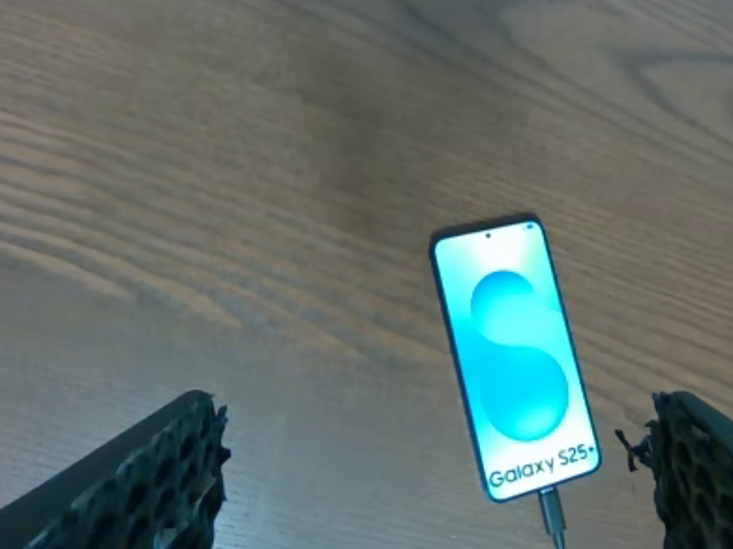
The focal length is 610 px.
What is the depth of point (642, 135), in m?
0.430
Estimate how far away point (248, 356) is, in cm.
33.8
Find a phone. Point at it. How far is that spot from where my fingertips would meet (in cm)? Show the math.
Where the fingertips would meet: at (427, 428), depth ≈ 9.5 cm
Phone: at (529, 415), depth ≈ 35.9 cm
Ahead = object depth - fingertip depth = 35.9 - 9.5 = 26.4 cm
Right of the fingertips ≈ 5.8 cm
Down from the fingertips ≈ 8.6 cm
Distance = √(ahead² + right² + down²) = √(26.4² + 5.8² + 8.6²) = 28.4 cm
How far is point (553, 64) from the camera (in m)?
0.425
